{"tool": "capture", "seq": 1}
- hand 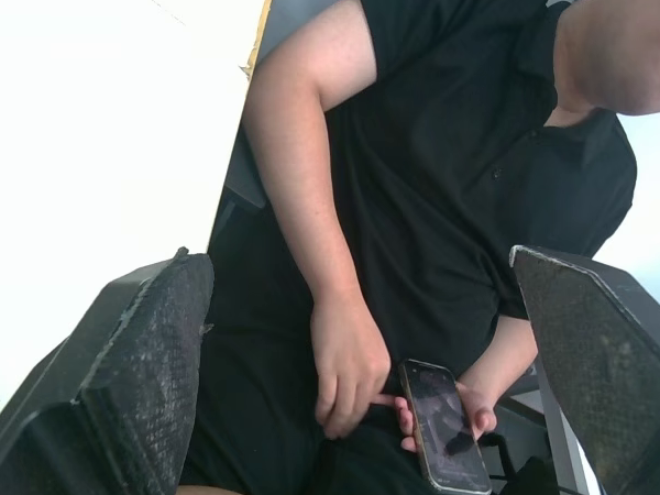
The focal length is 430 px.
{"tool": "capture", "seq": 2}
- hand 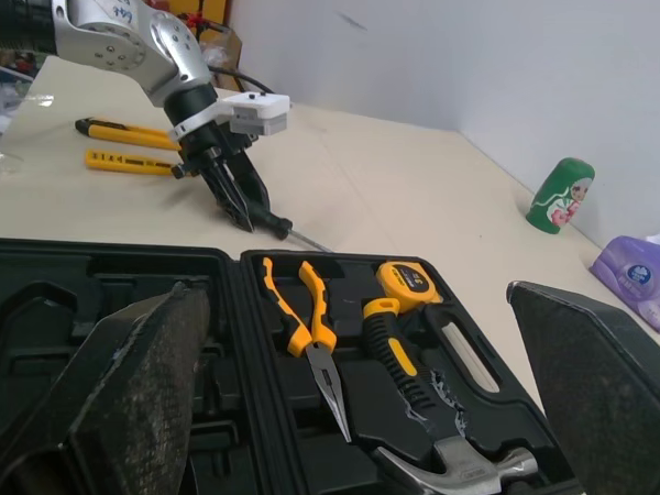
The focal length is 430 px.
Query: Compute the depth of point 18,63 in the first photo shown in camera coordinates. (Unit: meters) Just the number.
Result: 0.201
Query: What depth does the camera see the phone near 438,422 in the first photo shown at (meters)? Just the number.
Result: 0.466
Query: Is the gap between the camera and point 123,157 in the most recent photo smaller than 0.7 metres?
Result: yep
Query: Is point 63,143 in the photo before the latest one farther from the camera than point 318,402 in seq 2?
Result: nope
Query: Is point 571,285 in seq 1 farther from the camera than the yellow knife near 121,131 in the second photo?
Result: nope
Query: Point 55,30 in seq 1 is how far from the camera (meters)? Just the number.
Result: 0.224
